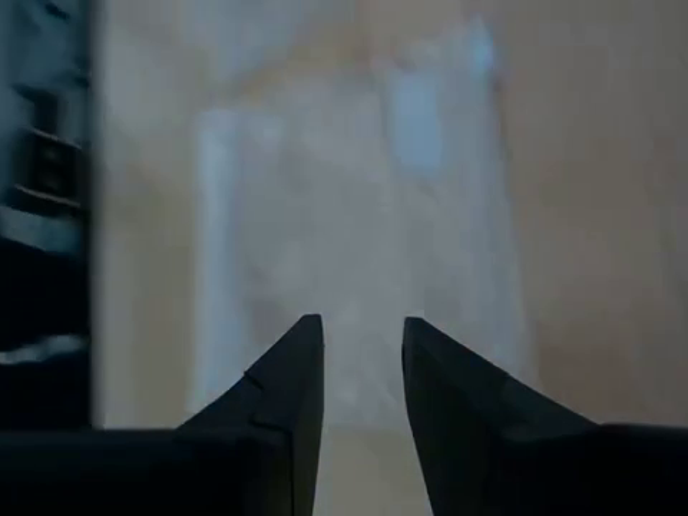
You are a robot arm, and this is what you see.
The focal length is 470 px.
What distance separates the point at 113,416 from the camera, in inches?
10.1 inches.
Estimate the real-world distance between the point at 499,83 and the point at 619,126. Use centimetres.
4.6 centimetres.
